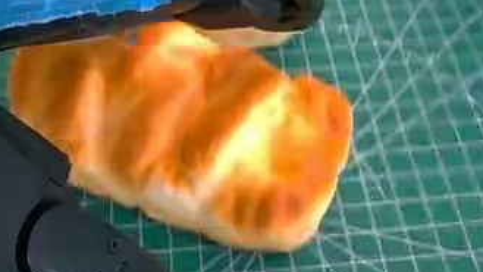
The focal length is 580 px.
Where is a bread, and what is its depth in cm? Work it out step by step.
Location: (175, 125)
Endpoints: (13, 60), (334, 186)
Span in the image = √((334 - 13)² + (186 - 60)²) = 345 px
Actual span ≈ 10.3 cm
Distance = focal length · actual span / span in the image = 580 · 10.3 / 345 = 17.3 cm
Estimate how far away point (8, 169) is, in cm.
8.6
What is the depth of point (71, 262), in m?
0.092
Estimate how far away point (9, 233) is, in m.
0.086
